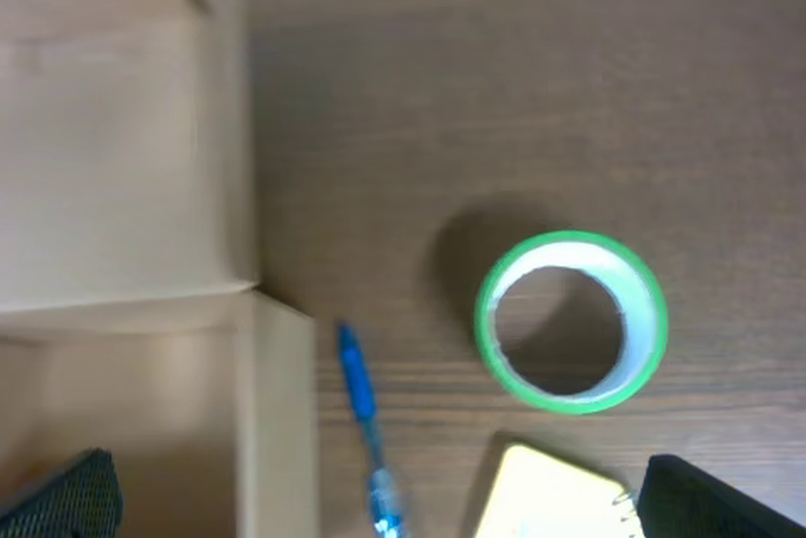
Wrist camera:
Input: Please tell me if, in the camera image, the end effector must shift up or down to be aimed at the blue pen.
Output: down
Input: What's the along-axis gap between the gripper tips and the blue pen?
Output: 155 millimeters
